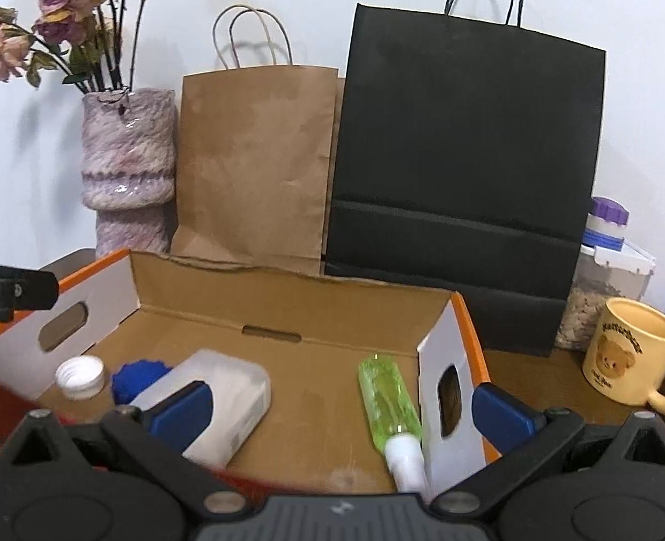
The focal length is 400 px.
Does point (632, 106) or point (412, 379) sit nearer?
point (412, 379)

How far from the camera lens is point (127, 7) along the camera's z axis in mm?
449

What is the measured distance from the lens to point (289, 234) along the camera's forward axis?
439 millimetres

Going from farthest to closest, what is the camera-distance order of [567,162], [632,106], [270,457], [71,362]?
[632,106], [567,162], [71,362], [270,457]

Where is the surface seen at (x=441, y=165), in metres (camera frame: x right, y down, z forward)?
(0.100, -0.098, 0.351)

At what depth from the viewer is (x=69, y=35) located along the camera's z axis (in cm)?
30.5

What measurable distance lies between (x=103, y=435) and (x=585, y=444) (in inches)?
4.42

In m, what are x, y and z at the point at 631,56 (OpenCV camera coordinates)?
(0.377, -0.282, 0.345)

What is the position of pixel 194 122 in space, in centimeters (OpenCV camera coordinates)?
(-17.2, -18.5, 45.2)

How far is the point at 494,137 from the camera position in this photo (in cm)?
33.0

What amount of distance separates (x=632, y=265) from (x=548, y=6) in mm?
325

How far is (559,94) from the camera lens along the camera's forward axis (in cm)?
30.0

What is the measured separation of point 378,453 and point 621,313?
0.299m

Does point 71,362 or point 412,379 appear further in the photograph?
point 412,379

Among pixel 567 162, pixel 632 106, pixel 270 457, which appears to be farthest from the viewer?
pixel 632 106

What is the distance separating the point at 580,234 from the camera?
33.3cm

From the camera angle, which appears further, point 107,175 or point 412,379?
point 107,175

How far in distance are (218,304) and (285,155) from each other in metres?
0.175

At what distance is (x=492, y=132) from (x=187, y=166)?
13.98 inches

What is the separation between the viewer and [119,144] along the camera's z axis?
401 millimetres

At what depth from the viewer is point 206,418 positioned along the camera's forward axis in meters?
0.117

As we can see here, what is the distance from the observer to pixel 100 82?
15.44 inches

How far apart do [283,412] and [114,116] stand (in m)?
0.376
